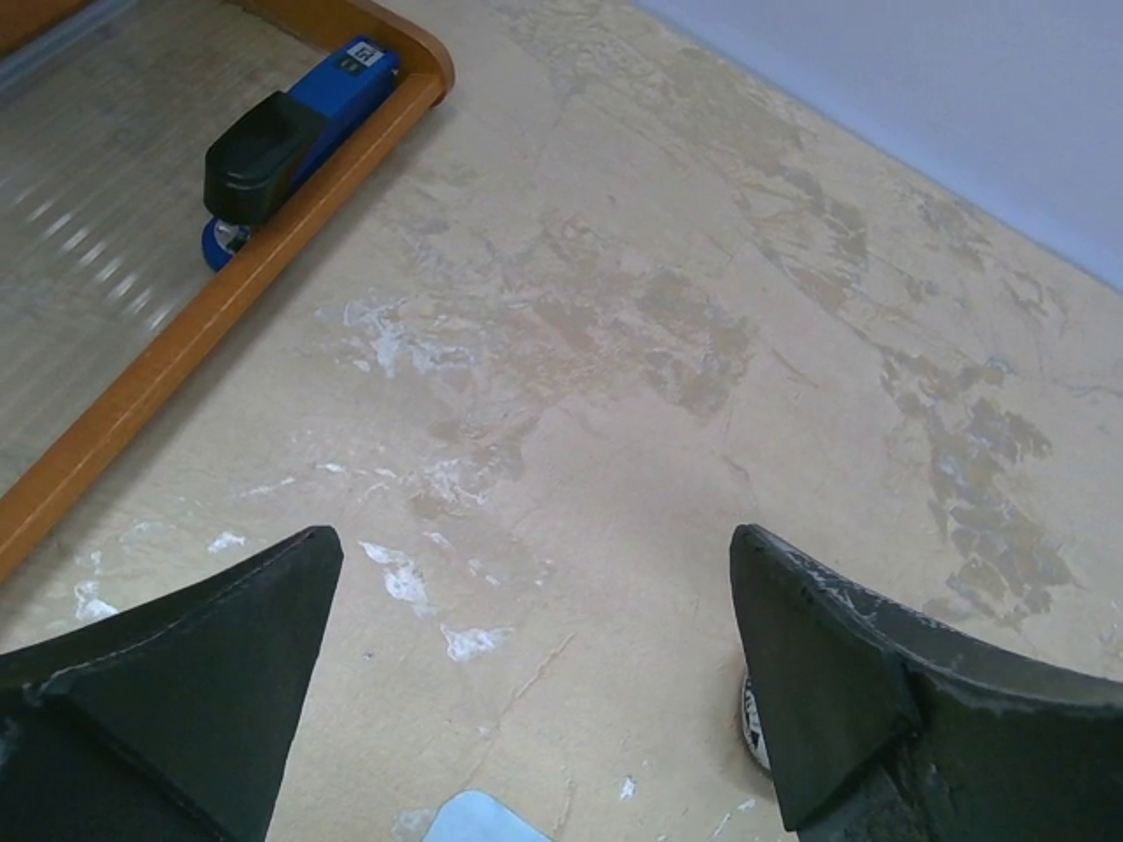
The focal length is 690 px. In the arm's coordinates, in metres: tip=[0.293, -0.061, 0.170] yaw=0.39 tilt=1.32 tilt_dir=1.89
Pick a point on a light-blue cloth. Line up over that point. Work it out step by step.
Light-blue cloth: pixel (469, 816)
Going straight down, the gripper lands at: (442, 654)
Gap right in the image ≈ 0.016 m
Gap up in the image ≈ -0.059 m
Image right, in the arm's axes = (cos(yaw), sin(yaw)) = (cos(0.39), sin(0.39)) = (0.925, 0.380)
Image up, in the arm's axes = (-sin(yaw), cos(yaw)) = (-0.380, 0.925)
Move = gap right × image right + gap up × image up = 0.016 × (0.925, 0.380) + (-0.059) × (-0.380, 0.925) = (0.037, -0.048) m
New position = tip + move = (0.293, -0.061) + (0.037, -0.048) = (0.330, -0.109) m
Distance to move = √(0.037² + (-0.048)²) = 0.061 m
Lined up to begin with (within 0.02 m)? 0.061 ≥ 0.02, so no
